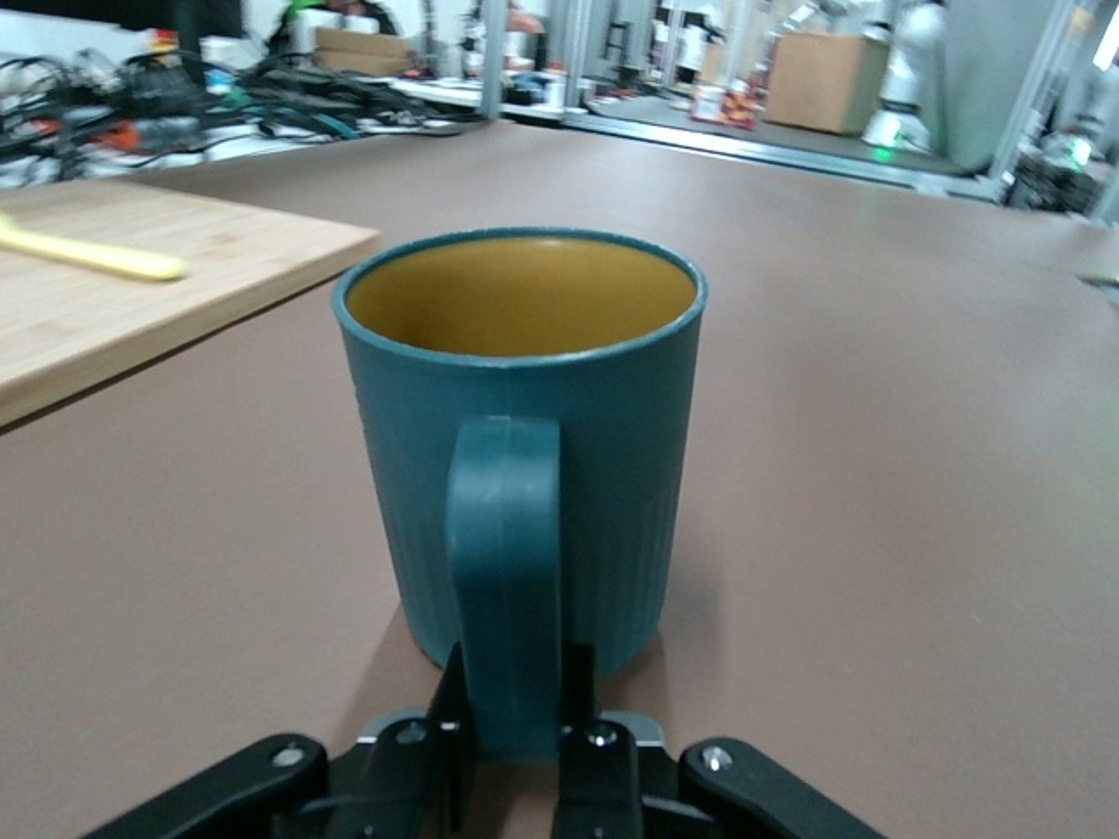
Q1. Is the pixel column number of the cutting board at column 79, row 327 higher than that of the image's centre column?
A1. no

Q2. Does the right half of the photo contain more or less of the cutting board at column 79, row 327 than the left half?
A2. less

